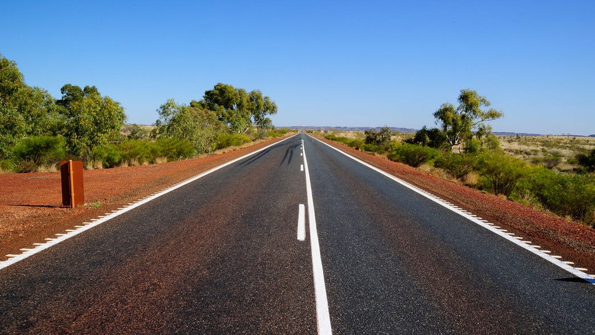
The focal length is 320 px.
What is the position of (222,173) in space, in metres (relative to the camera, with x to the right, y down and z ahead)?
(-3.08, 0.25, 13.32)

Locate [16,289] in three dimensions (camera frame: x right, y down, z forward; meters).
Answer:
(-2.90, 1.25, 3.42)

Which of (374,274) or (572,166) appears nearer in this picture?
(374,274)

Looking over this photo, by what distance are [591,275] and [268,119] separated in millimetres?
66787

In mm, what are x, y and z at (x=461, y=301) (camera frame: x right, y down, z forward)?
(1746, 1420, 3404)

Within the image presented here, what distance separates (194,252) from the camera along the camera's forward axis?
4619 millimetres

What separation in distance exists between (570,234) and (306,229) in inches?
201

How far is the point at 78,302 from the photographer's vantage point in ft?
10.6

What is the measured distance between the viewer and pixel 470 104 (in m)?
32.9

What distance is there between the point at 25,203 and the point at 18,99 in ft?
42.6

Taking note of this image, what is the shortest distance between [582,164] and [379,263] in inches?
1278

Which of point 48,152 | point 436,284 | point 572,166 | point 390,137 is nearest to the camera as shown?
point 436,284

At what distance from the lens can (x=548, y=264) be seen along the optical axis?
14.8 feet

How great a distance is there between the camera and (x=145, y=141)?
796 inches

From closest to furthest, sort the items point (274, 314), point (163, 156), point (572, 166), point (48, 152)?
point (274, 314) < point (48, 152) < point (163, 156) < point (572, 166)

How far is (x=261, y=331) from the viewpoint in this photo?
2806 millimetres

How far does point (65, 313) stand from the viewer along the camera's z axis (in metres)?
3.03

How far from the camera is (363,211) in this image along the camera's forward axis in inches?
291

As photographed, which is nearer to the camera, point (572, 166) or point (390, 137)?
point (572, 166)

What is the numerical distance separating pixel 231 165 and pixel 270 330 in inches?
555

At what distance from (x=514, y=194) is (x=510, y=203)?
3569 millimetres

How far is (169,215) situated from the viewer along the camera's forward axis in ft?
21.7

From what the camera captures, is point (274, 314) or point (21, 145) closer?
point (274, 314)
